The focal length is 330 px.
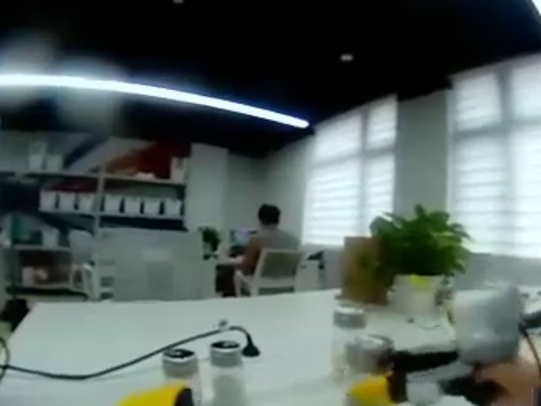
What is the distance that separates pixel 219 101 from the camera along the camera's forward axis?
12.601 feet

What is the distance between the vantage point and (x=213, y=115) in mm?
5391

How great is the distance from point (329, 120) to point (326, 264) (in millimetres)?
2024

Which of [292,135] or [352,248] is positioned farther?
[292,135]

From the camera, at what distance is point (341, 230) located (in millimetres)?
3924

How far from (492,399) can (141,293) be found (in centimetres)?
145.8

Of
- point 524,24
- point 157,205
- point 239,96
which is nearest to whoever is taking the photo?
point 524,24

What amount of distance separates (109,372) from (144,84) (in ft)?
12.078

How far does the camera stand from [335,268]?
12.481 ft

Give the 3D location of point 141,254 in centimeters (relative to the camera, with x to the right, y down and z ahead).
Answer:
(-63.6, 22.2, 147.0)

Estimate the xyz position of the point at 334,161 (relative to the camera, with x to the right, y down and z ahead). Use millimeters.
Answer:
(830, -553, 4246)

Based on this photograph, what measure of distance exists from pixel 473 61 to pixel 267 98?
2.699m

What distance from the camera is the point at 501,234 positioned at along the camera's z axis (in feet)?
6.831

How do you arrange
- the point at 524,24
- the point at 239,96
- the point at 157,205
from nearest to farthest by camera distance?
the point at 524,24
the point at 239,96
the point at 157,205

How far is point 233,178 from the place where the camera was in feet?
18.994

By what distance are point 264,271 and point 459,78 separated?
8.543 feet

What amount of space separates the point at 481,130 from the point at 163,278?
2.693 metres

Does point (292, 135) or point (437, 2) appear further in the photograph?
point (292, 135)

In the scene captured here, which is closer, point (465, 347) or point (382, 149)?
point (465, 347)

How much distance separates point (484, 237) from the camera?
222.3cm

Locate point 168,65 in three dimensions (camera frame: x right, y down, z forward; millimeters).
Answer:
(-1318, -1632, 3525)

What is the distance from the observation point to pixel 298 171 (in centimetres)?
500.9

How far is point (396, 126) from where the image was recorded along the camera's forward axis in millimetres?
3309
